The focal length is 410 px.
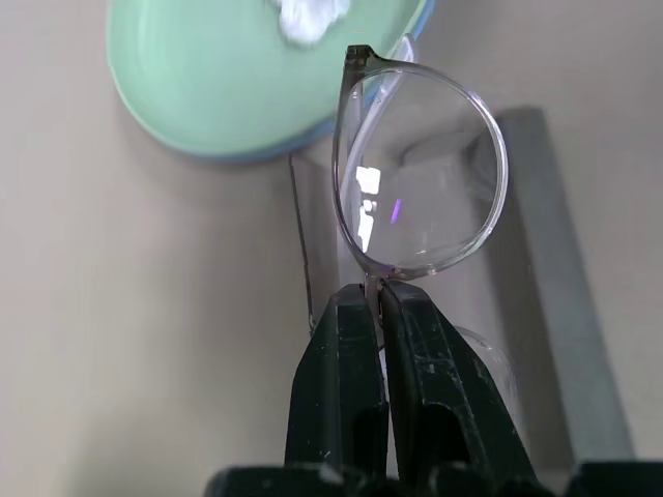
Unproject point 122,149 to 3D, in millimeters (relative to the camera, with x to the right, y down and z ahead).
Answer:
(-143, -69, 276)

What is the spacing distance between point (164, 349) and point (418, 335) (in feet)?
0.69

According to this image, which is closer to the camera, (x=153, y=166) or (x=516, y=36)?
(x=516, y=36)

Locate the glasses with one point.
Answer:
(414, 177)

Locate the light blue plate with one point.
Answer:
[265, 155]

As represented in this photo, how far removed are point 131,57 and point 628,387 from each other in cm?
31.6

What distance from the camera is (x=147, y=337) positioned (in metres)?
0.25

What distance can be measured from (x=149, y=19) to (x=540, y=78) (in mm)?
234

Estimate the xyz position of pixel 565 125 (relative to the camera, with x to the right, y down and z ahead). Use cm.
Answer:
(10.3, -5.5, 17.8)

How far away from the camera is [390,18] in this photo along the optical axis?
8.01 inches

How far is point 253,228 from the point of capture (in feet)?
0.76

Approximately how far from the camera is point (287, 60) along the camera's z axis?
22.5cm

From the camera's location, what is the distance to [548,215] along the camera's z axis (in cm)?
16.6

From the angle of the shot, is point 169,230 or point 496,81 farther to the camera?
point 169,230

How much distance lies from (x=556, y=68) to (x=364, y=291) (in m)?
0.16

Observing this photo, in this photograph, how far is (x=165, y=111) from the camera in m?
0.24

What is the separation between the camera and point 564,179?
17.3 centimetres

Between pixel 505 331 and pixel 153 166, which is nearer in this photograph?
pixel 505 331

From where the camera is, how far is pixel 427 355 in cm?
6.9
